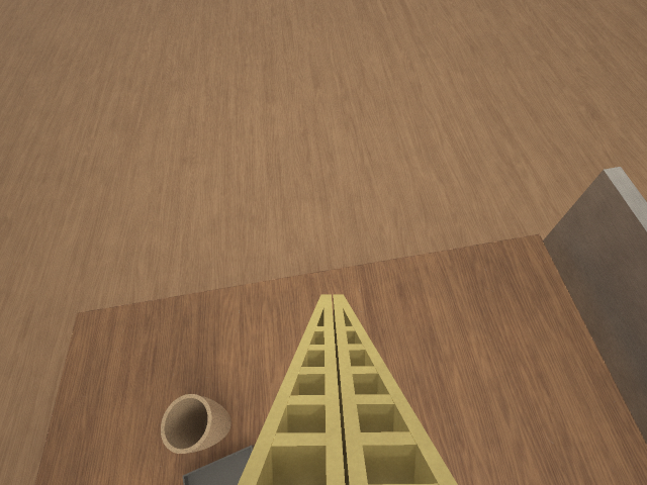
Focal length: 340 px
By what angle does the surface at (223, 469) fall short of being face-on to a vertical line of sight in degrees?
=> 0 degrees
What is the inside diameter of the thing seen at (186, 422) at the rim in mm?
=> 50 mm
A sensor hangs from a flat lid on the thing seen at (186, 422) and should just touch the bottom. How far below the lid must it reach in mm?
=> 80 mm
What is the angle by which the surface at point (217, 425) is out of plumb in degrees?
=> 3 degrees
